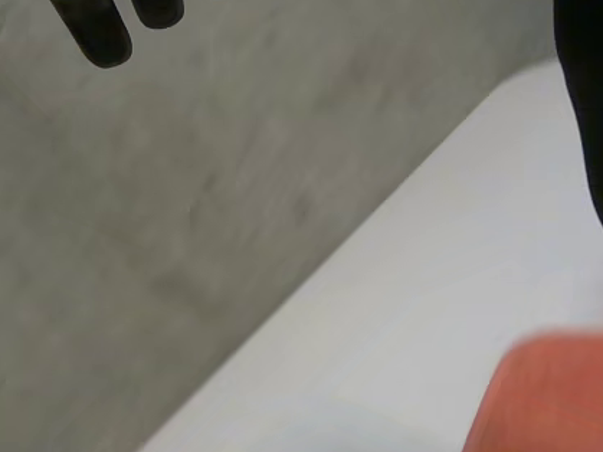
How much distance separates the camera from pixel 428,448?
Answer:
Around 0.350 metres.
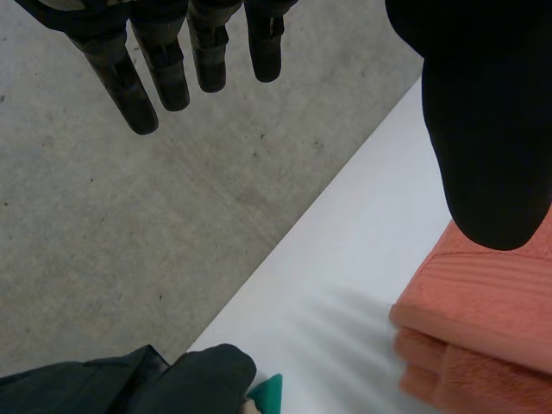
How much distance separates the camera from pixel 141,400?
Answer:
Around 0.279 metres.
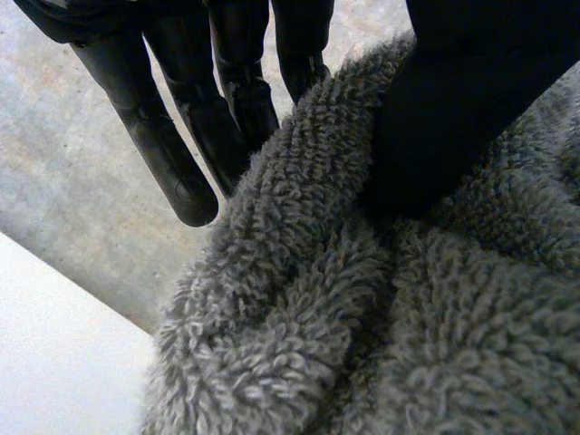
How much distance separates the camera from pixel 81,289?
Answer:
Around 0.387 metres.
